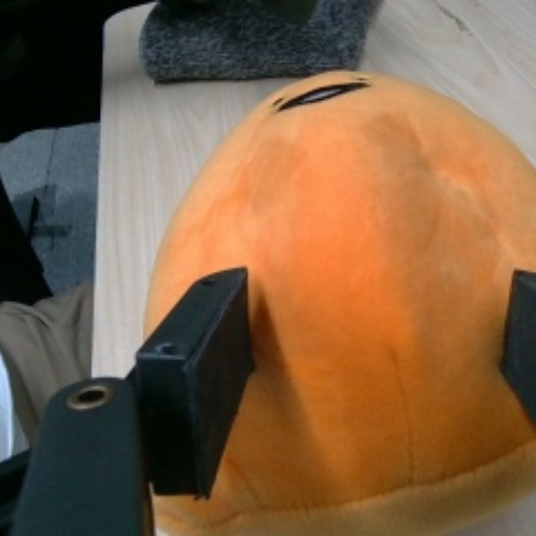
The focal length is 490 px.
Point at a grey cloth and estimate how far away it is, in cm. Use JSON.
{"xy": [224, 41], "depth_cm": 32.0}
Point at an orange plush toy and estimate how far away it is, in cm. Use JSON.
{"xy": [380, 206], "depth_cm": 9.2}
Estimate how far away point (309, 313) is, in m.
0.091
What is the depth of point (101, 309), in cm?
22.7
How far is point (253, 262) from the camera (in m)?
0.096
